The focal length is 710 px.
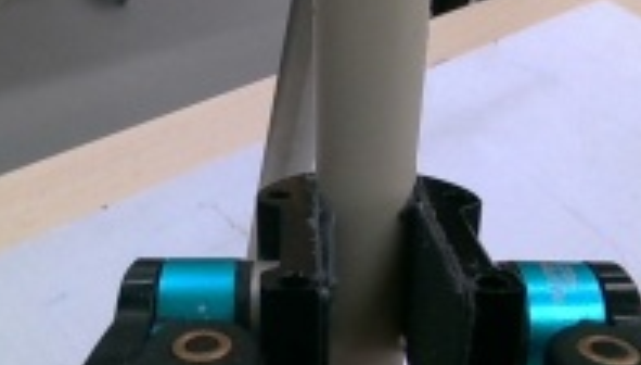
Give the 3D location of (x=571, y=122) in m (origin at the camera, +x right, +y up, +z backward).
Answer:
(0.206, 0.049, -0.590)

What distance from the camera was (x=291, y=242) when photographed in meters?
0.086

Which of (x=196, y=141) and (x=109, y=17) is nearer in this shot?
(x=196, y=141)

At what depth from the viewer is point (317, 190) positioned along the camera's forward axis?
3.83 inches

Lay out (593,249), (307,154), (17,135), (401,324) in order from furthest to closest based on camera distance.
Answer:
(17,135) > (593,249) > (307,154) > (401,324)

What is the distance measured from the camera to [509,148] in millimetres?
547

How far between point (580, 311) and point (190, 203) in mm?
379

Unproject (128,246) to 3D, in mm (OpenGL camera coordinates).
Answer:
(-113, -37, -408)

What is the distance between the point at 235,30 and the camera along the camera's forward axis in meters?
1.786

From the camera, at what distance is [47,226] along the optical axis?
41.8 cm

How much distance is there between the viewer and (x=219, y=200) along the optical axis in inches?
17.68

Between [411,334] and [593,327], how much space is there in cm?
2.7

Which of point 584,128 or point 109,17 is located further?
point 109,17

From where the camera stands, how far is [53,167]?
1.512 ft

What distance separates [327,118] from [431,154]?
43.9 centimetres

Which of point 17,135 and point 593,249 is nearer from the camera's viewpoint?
point 593,249

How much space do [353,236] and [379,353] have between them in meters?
0.019

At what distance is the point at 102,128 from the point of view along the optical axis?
56.45 inches

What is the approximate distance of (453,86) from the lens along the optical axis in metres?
0.596

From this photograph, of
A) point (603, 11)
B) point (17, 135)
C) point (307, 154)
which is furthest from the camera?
point (17, 135)

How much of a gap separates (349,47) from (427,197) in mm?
24

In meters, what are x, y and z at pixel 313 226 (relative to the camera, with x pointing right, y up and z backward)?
(-0.001, -0.006, -0.090)

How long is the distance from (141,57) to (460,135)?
4.063ft
